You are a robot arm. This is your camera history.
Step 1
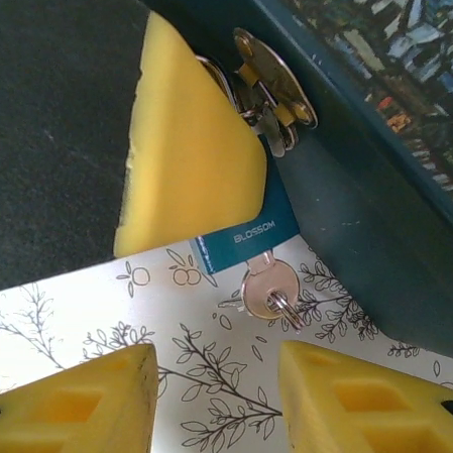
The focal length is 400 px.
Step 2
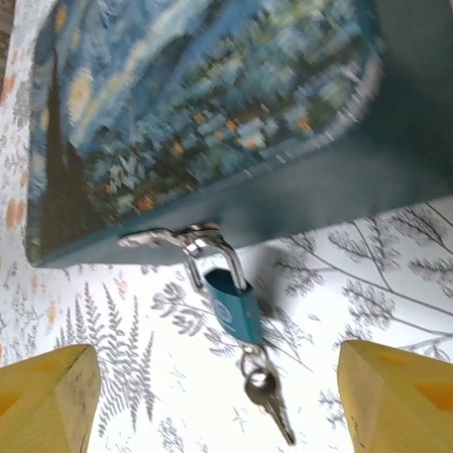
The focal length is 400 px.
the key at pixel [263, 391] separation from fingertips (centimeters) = 7.8
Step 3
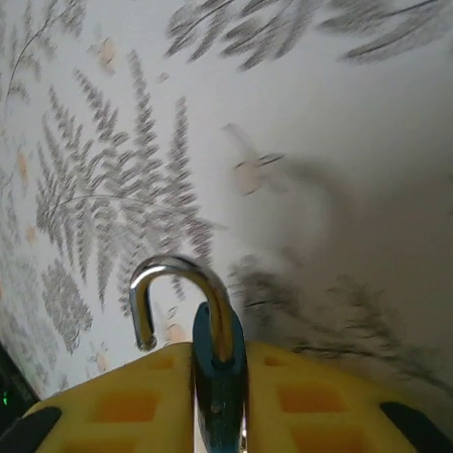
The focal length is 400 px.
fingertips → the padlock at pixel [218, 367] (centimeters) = 1.1
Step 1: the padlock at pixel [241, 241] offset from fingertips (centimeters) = right: 0.5, up: 3.0 and forward: 0.4
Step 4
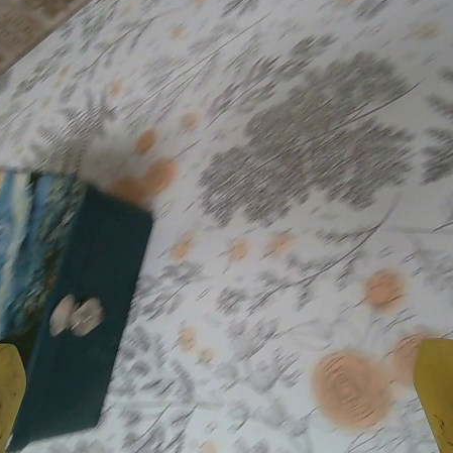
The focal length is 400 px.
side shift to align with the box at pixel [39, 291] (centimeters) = left: 10.6
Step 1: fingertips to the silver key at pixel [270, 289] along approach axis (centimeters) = 3.6
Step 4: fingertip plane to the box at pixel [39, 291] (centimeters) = 12.7
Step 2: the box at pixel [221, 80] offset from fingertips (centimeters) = right: 0.1, up: 6.1 and forward: 2.3
